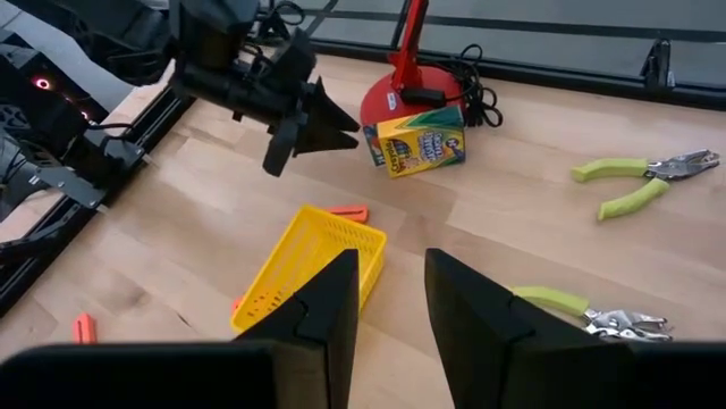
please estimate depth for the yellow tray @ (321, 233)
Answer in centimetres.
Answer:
44.5 cm
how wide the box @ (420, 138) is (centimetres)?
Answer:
9.7 cm
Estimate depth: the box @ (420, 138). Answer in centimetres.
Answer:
43.3 cm
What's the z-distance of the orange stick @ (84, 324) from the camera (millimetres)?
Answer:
481 mm
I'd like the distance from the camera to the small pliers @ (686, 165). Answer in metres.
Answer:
0.380 m
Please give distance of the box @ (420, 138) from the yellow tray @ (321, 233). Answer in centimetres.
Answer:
16.3 cm
